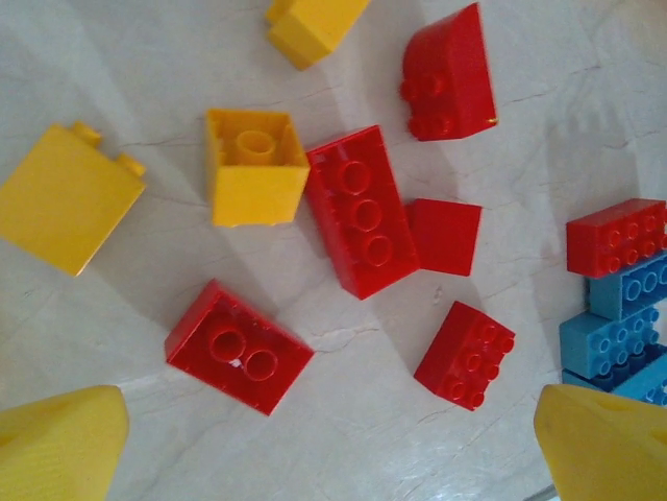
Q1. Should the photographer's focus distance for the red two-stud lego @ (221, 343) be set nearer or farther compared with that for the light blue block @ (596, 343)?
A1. nearer

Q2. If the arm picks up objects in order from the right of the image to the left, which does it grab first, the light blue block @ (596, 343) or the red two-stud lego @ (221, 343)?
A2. the light blue block

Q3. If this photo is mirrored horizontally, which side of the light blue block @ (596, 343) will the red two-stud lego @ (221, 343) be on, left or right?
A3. right

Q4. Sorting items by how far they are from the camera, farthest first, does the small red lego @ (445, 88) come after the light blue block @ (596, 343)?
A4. yes

